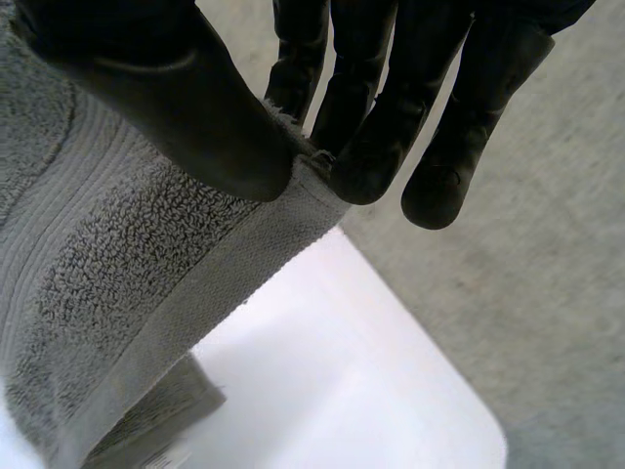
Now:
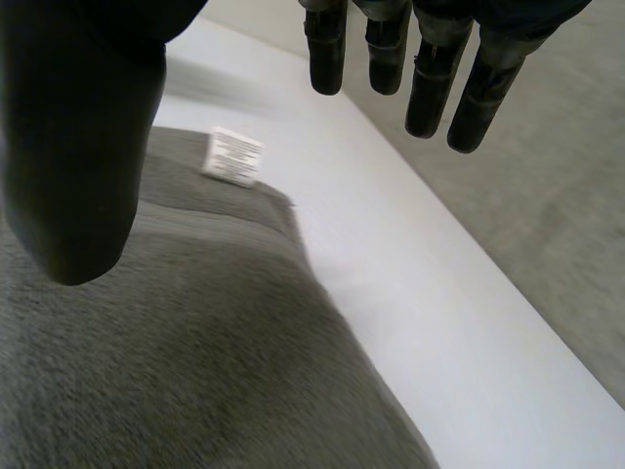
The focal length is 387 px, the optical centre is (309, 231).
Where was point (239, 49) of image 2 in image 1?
out of view
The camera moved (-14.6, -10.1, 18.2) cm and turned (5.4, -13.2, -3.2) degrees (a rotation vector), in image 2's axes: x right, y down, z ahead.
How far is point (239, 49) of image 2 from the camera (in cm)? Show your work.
Match in image 1: out of view, so can't triangulate
Depth: about 67.9 cm
